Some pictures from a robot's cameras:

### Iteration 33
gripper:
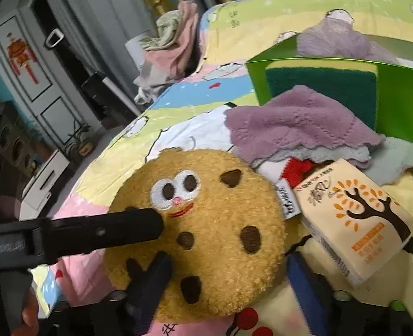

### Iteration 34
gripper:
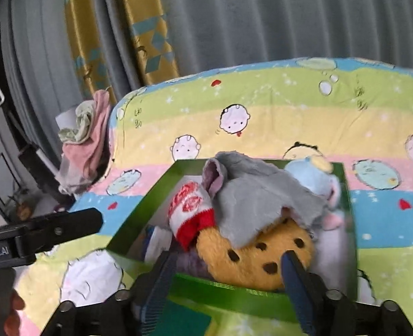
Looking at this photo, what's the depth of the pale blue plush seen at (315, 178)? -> Its depth is about 21.0 cm.
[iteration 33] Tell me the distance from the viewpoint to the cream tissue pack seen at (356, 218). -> Roughly 8.9 cm.
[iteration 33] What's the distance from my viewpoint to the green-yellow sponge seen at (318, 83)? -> Maybe 13.3 cm.
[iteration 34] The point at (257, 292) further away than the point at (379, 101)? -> Nope.
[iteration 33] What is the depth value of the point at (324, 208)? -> 10.3 cm or so.
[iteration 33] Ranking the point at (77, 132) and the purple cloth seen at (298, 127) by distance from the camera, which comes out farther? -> Probably the point at (77, 132).
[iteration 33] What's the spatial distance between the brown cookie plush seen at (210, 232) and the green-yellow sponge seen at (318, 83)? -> Around 13.2 cm.
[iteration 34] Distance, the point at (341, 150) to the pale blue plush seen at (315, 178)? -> Roughly 25.3 cm.
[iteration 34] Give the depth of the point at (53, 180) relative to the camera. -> It's 111.9 cm away.
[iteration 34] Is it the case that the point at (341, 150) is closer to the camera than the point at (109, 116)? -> Yep.
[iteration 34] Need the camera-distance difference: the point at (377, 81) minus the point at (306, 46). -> Something like -35.8 cm.
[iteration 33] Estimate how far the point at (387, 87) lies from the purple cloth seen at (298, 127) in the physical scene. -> The distance is about 9.0 cm.
